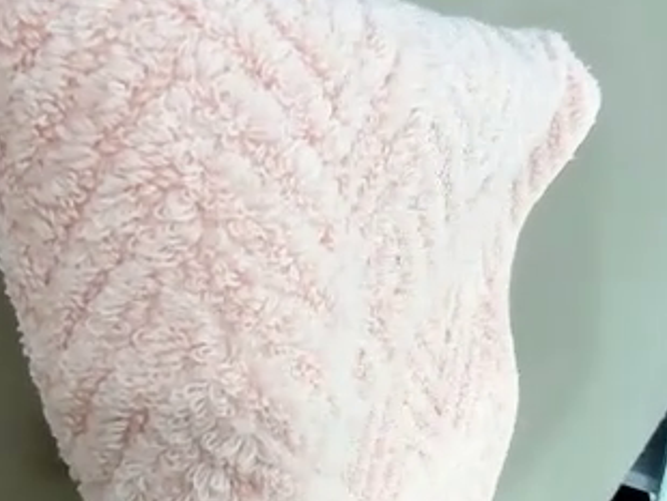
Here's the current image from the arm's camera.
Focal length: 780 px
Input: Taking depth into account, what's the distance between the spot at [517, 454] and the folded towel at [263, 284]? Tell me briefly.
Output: Close to 38.5cm.
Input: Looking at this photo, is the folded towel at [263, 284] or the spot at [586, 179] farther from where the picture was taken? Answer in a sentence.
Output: The spot at [586, 179] is more distant.
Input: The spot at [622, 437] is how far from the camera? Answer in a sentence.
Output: The depth is 74.0cm.
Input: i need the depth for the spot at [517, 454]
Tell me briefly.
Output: Looks like 45.6cm.
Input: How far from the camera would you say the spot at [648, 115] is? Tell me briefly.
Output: Looks like 61.7cm.
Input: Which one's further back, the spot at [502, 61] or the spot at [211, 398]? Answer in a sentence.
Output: The farther one is the spot at [502, 61].
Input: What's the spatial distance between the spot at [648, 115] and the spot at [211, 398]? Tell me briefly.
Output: Straight line: 59.8cm.
